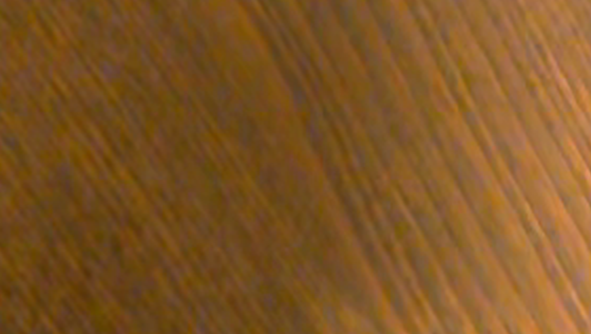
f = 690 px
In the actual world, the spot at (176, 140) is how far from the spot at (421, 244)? about 4.0 centimetres
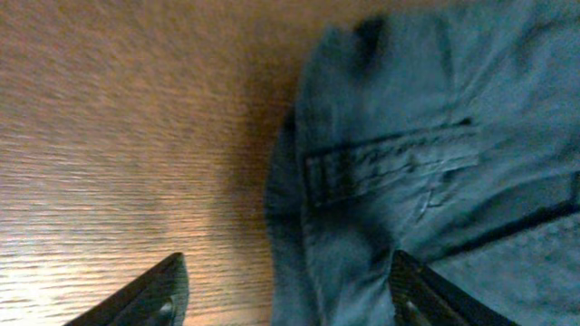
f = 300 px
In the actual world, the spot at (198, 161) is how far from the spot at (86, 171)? about 3.7 centimetres
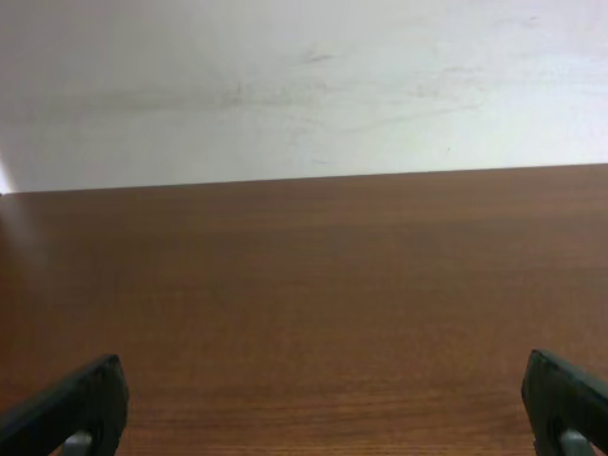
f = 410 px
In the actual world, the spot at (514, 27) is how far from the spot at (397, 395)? about 48.1 centimetres
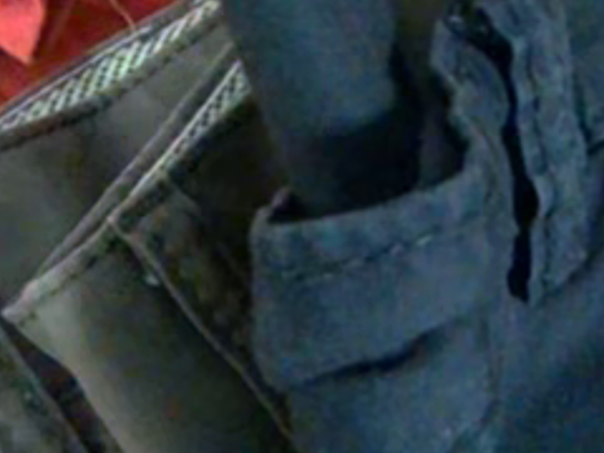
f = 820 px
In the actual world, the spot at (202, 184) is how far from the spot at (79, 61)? about 3.5 centimetres
